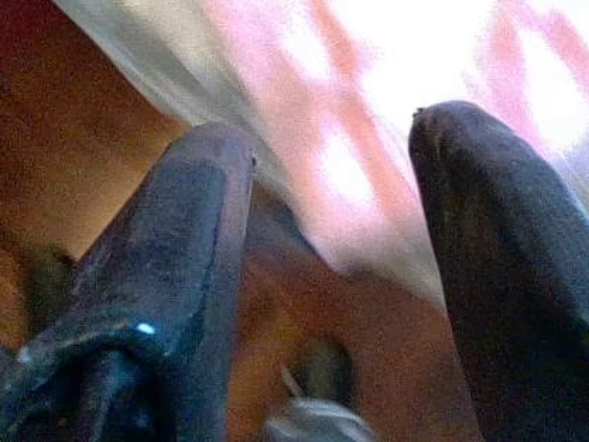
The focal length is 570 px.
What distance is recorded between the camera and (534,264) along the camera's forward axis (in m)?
0.060

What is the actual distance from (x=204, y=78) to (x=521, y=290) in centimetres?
19.5

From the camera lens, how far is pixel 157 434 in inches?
2.52

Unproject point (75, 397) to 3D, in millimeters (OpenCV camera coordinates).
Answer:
(-22, 18, 60)

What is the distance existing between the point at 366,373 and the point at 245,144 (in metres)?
0.595

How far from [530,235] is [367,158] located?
0.148 meters

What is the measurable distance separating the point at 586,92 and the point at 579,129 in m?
0.013

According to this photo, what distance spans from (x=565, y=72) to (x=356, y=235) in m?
0.096

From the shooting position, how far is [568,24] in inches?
7.02

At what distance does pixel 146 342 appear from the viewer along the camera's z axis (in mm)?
58

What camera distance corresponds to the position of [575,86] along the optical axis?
181mm

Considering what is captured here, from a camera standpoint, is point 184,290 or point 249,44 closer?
point 184,290

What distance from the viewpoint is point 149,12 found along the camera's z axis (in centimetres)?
23.1

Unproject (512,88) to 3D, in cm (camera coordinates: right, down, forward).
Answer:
(7.5, -4.6, 18.6)

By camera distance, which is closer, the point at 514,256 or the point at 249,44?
the point at 514,256

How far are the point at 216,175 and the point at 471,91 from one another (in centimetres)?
14.3

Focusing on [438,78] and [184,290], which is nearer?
[184,290]

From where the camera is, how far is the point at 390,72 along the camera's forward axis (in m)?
0.196

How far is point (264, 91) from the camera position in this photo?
214 mm

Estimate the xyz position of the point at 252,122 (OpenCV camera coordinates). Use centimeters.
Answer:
(-1.7, -4.0, 22.5)

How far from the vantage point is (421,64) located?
0.632 ft
